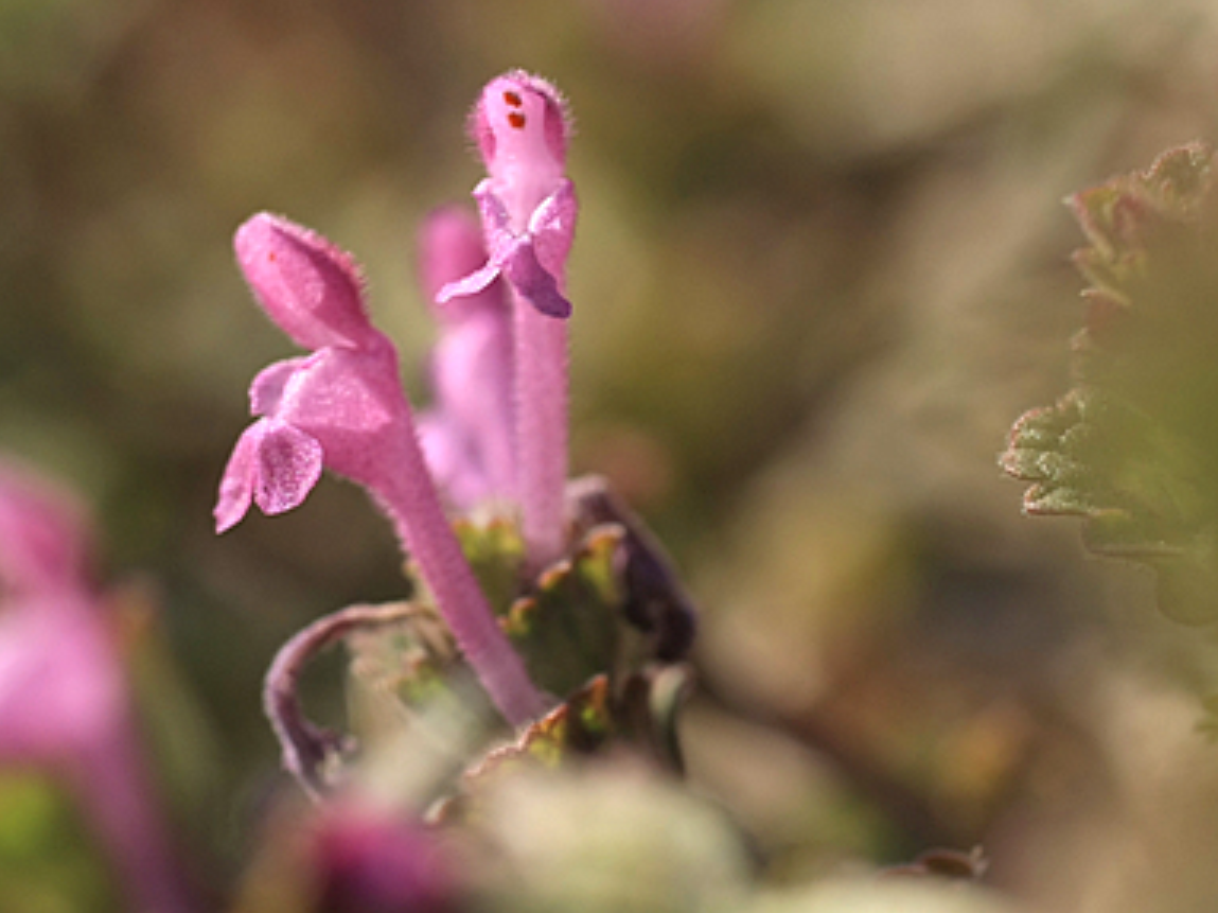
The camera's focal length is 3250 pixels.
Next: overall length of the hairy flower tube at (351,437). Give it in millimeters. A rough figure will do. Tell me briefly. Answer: Somewhere around 16 millimeters.
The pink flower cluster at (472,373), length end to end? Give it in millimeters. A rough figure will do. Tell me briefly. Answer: Estimated 18 millimeters.
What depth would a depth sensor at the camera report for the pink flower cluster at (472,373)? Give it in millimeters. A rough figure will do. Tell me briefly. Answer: Roughly 99 millimeters from the viewpoint.
